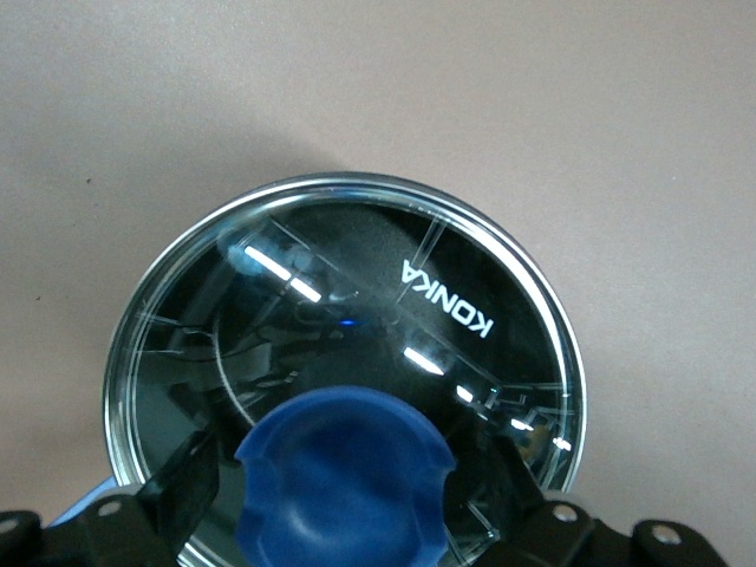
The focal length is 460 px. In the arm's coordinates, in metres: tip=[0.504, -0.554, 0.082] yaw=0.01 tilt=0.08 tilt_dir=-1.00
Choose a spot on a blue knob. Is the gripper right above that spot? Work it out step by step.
Blue knob: at (343, 473)
Where the gripper would land: (352, 461)
Error right in the image ≈ -0.002 m
Error up in the image ≈ 0.015 m (measured parallel to the ground, though from here the point appears below the landing spot)
Image right, in the arm's axes = (cos(yaw), sin(yaw)) = (cos(0.01), sin(0.01)) = (1.000, 0.010)
Image up, in the arm's axes = (-sin(yaw), cos(yaw)) = (-0.010, 1.000)
Move = error right × image right + error up × image up = -0.002 × (1.000, 0.010) + 0.015 × (-0.010, 1.000) = (-0.002, 0.015) m
New position = tip + move = (0.504, -0.554) + (-0.002, 0.015) = (0.502, -0.539) m
Distance to move = √((-0.002)² + 0.015²) = 0.015 m
Lined up (within 0.02 m)? 0.015 < 0.02, so yes
